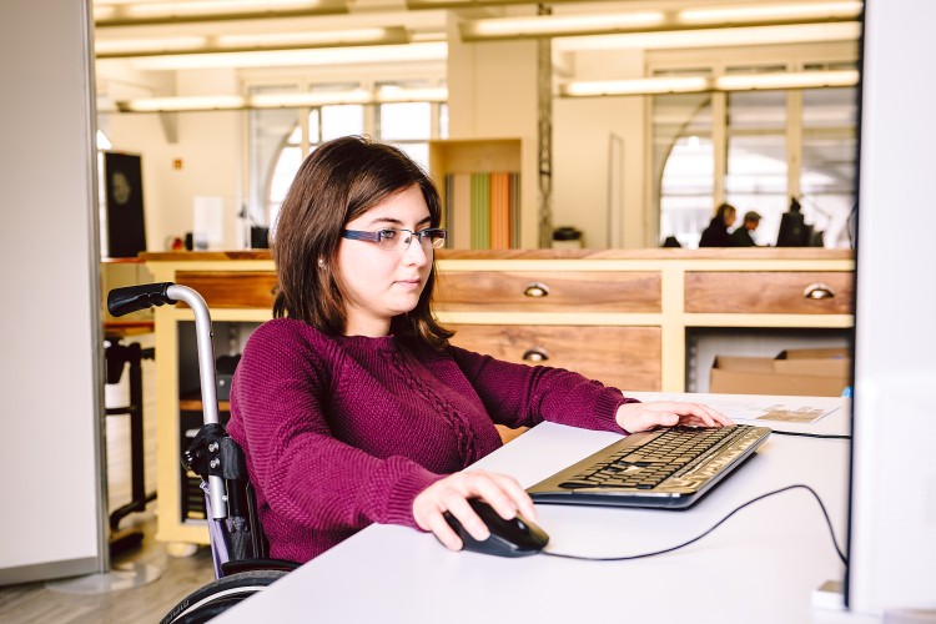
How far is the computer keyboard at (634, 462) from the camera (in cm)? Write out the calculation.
Endpoints: (528, 492), (770, 430)
Real span ≈ 27.5 cm
Span in the image = √((770 − 528)² + (492 − 430)²) = 250 px
Focal length ≈ 960 px
Distance = focal length × real span ÷ span in the image = 960 × 27.5 ÷ 250 = 105.6 cm
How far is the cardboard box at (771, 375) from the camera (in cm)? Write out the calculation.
Endpoints: (710, 371), (850, 371)
Real span ≈ 35.5 cm
Span in the image = 850 − 710 = 140 px
Distance = focal length × real span ÷ span in the image = 960 × 35.5 ÷ 140 = 243.4 cm
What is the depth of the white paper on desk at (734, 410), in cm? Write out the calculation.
Endpoints: (627, 396), (842, 401)
Real span ≈ 37.9 cm
Span in the image = √((842 − 627)² + (401 − 396)²) = 215 px
Distance = focal length × real span ÷ span in the image = 960 × 37.9 ÷ 215 = 169.2 cm
